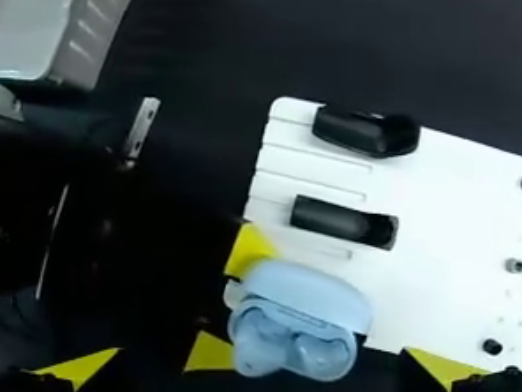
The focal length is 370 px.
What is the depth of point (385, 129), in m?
0.224
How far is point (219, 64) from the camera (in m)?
0.278
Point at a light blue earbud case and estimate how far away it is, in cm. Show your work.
Position in the image: (297, 325)
Opposite edges: (231, 306), (356, 348)
Span in pixels = sqrt((356 - 231)**2 + (348 - 306)**2) = 132 px
Real span ~ 4.8 cm
Distance = focal length * real span / span in pixels = 370 * 4.8 / 132 = 13.5 cm
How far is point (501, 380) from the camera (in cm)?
6.8
